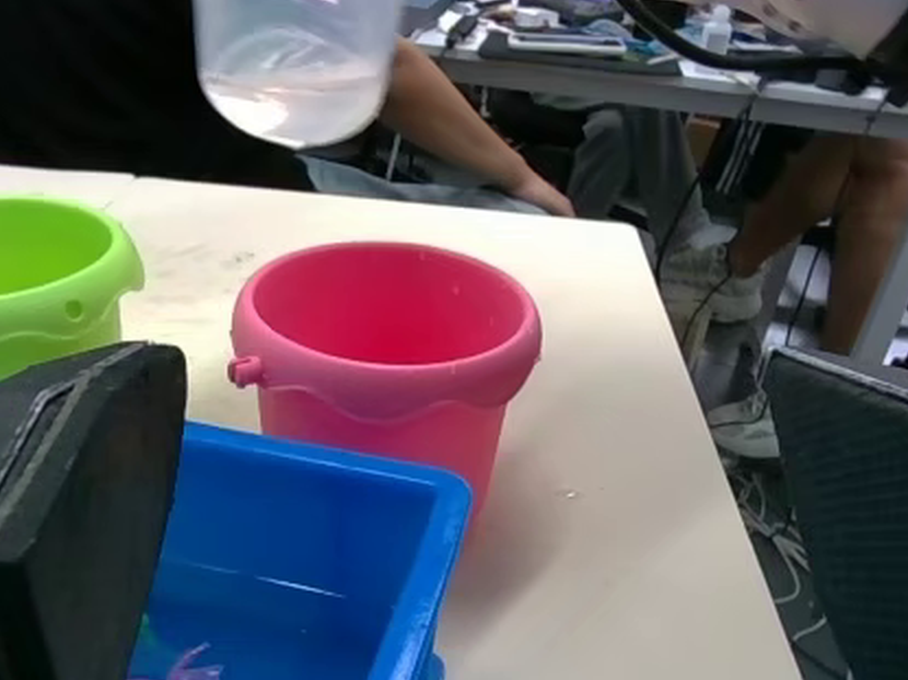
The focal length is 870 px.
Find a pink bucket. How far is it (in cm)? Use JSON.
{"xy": [388, 385], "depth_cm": 28.1}
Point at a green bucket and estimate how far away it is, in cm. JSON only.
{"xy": [18, 307], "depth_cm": 30.3}
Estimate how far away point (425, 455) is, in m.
0.296
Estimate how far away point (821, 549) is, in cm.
8.7
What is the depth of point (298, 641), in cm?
27.3
